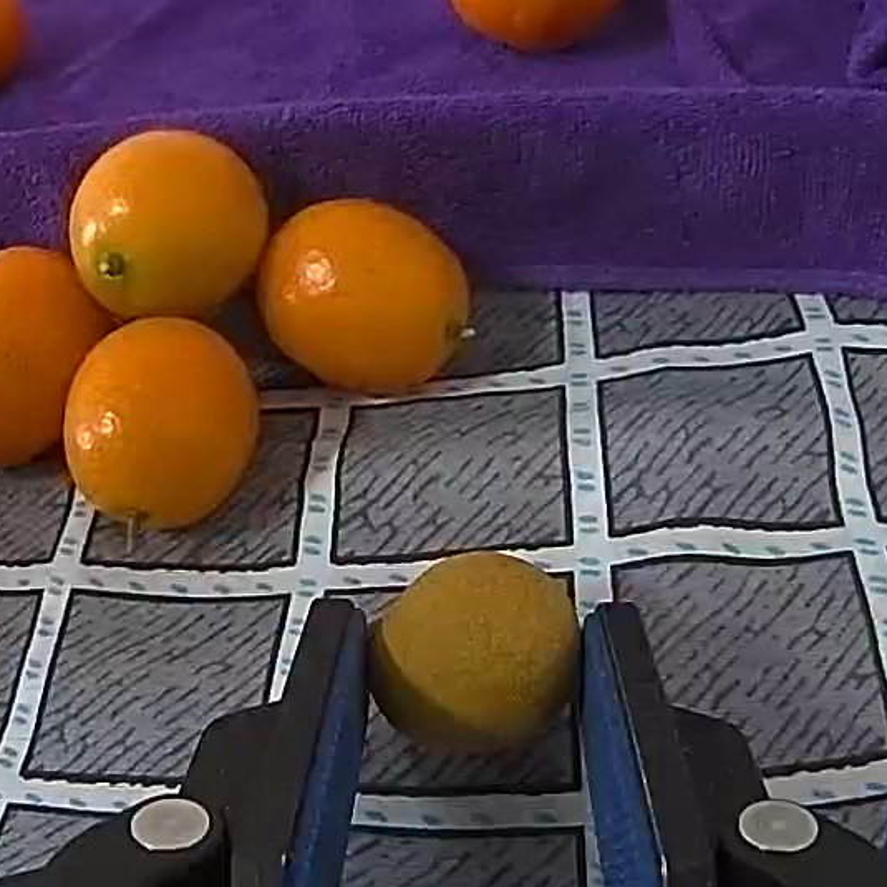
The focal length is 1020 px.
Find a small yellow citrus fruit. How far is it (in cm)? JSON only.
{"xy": [476, 647], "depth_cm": 11.2}
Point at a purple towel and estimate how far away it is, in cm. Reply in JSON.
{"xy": [290, 42], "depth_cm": 26.2}
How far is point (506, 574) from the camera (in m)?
0.118
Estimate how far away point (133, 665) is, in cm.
14.0
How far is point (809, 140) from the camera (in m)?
0.161
